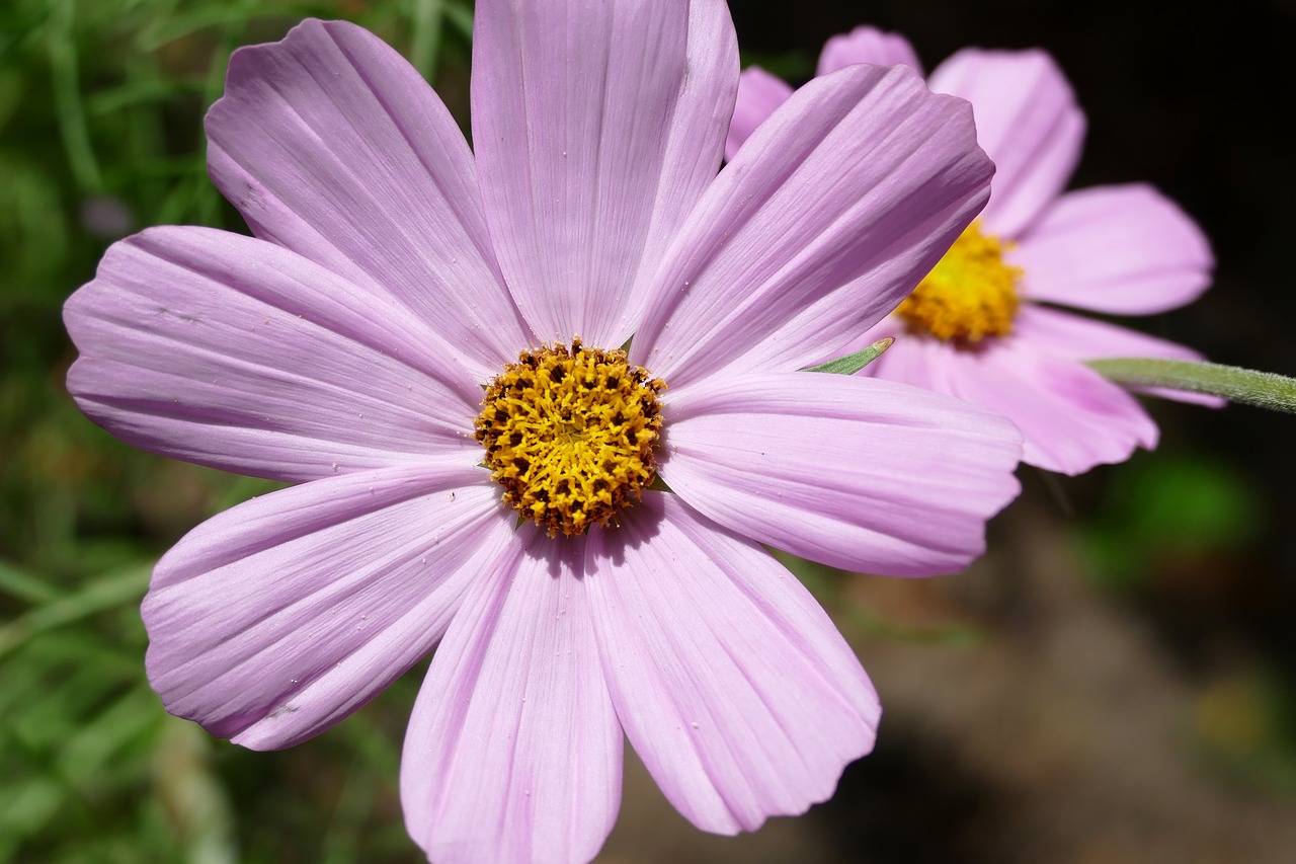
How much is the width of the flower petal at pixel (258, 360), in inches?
0.7
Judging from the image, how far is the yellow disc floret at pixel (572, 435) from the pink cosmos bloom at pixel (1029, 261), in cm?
6.4
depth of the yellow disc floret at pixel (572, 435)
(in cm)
11.3
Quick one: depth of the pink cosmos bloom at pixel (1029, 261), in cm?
15.2
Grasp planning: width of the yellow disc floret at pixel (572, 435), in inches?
0.6
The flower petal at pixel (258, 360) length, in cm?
3.1
